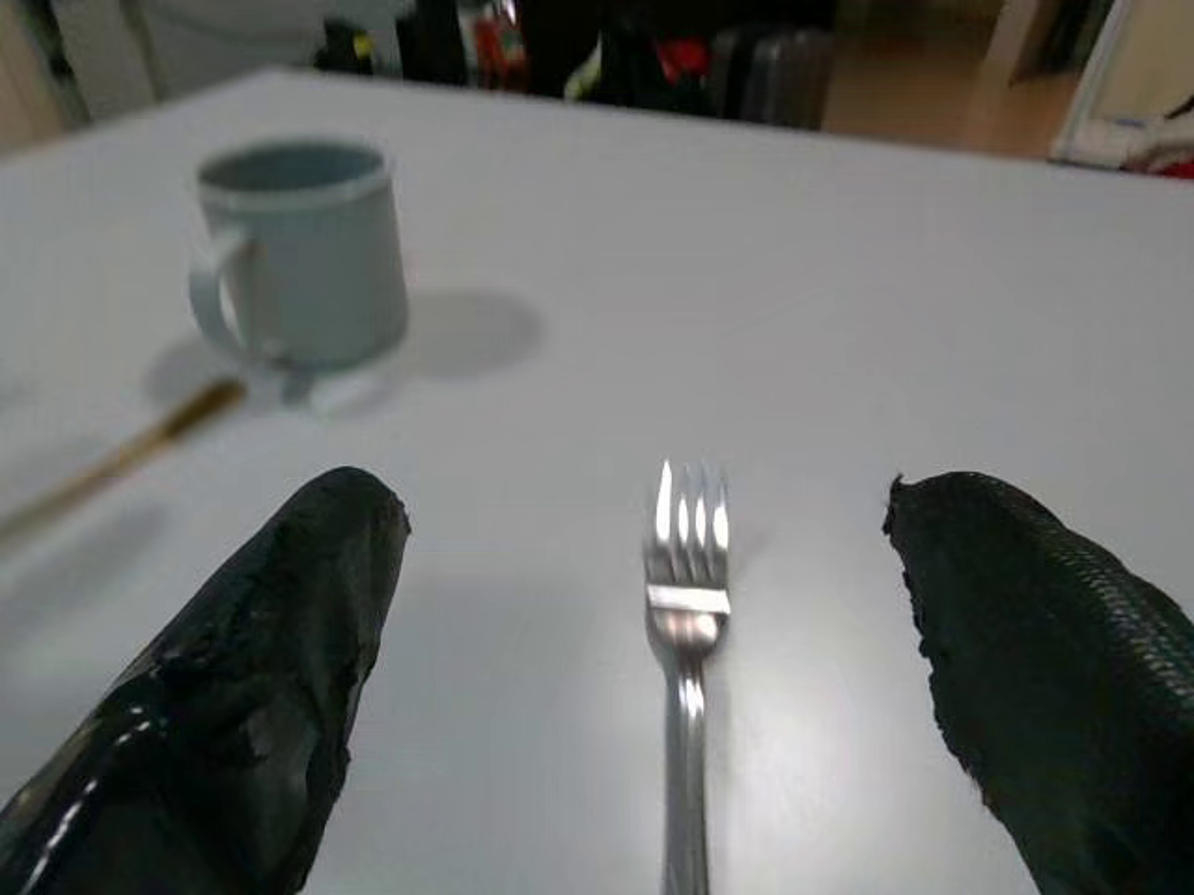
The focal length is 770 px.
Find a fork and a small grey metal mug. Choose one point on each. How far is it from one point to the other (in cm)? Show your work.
Fork: pixel (685, 550), depth ≈ 25.1 cm
Small grey metal mug: pixel (301, 215), depth ≈ 29.4 cm
Gap across the image ≈ 18.7 cm
Depth gap = 29.4 − 25.1 = 4.3 cm
Total distance = √(gap across the image² + depth gap²) = √(18.7² + 4.3²) = 19.2 cm
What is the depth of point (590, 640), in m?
0.23
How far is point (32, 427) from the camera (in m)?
0.31
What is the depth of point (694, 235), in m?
0.46
